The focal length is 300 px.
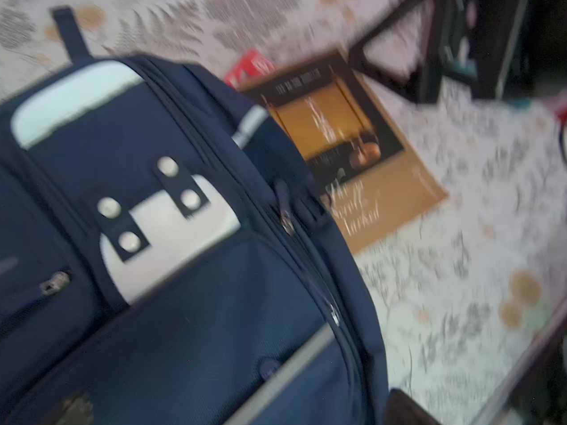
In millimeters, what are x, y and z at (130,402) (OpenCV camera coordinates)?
(-98, 115, 172)

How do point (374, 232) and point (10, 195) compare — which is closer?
point (10, 195)

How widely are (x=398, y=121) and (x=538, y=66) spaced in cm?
24.2

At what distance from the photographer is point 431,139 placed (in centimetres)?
43.1

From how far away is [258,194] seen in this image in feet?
0.86

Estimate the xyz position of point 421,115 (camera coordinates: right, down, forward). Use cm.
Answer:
(17.8, -11.8, 44.2)

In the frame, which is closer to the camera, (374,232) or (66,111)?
(66,111)

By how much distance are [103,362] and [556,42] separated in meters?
0.31

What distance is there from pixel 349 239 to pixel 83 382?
0.836ft

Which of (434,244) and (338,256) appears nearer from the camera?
(338,256)

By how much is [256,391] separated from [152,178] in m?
0.18

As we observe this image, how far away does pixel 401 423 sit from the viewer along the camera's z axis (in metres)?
0.09

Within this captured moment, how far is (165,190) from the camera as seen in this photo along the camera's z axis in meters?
0.24

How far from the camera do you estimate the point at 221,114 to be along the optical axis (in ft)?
0.94

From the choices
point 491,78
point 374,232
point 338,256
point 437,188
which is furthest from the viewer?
point 437,188

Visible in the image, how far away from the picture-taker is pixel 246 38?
1.343 feet

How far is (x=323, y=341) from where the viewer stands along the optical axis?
0.732 ft

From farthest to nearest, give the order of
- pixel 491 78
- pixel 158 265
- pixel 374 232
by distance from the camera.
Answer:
pixel 374 232, pixel 158 265, pixel 491 78

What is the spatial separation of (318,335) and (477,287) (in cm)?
23.7

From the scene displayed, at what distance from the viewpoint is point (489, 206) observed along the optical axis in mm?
416

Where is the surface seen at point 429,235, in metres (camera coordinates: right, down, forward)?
(0.165, 0.028, 0.376)

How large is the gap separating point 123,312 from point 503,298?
0.40m

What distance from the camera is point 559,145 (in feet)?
1.60
